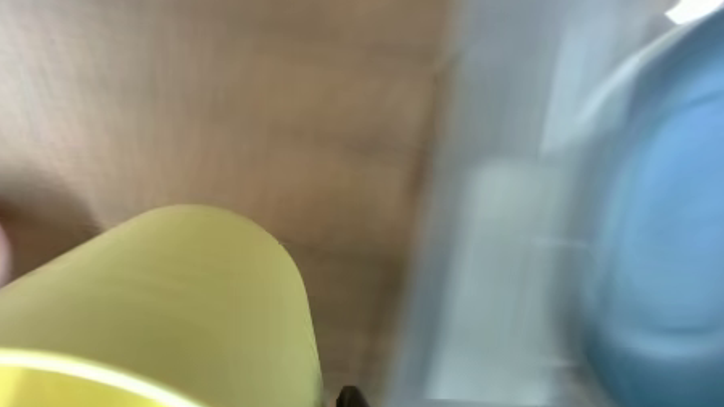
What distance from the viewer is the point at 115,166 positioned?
223 millimetres

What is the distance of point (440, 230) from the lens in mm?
258

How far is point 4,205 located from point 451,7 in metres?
0.22

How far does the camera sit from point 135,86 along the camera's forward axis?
0.22m

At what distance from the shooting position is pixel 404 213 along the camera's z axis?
0.833 ft

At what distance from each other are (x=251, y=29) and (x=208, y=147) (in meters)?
0.06

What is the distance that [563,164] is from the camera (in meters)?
0.27

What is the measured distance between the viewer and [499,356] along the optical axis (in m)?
0.27

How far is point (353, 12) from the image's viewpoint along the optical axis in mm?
238

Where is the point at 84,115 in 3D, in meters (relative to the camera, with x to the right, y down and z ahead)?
(-0.119, -0.038, 0.218)

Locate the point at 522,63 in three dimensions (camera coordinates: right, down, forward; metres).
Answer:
(0.076, -0.066, 0.256)

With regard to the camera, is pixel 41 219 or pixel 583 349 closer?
pixel 41 219

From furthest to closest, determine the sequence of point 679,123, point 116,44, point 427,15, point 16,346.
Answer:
point 679,123
point 427,15
point 116,44
point 16,346

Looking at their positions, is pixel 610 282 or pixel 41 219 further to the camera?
pixel 610 282

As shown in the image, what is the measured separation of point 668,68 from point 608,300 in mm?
122

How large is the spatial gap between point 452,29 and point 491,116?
4.4 centimetres

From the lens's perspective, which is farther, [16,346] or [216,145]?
[216,145]

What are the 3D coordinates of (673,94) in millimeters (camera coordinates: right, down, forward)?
(157, -55, 276)

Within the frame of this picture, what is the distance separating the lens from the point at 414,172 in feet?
0.83

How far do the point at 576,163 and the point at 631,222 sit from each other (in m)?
0.05

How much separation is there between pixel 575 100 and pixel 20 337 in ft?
0.85

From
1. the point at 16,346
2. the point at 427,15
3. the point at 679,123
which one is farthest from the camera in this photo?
the point at 679,123

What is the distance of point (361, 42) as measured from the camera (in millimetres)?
240
